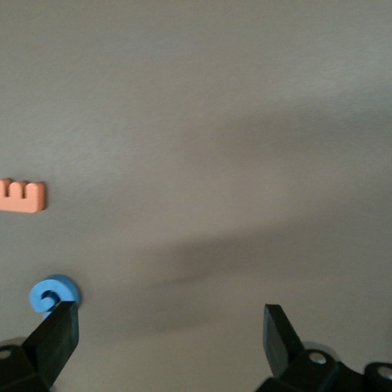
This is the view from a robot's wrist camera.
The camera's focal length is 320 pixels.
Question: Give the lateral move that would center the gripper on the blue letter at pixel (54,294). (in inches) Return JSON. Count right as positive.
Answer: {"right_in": -3.4}

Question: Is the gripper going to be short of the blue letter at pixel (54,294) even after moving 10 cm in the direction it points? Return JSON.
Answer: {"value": false}

